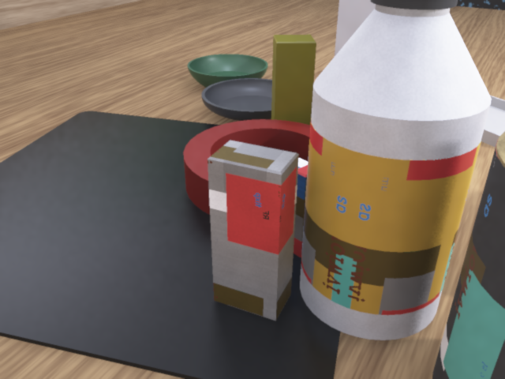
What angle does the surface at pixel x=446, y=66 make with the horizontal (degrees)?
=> 55
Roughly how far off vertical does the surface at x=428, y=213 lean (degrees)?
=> 0
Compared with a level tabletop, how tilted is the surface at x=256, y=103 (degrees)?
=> 0
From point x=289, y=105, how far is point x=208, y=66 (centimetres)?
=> 21.2
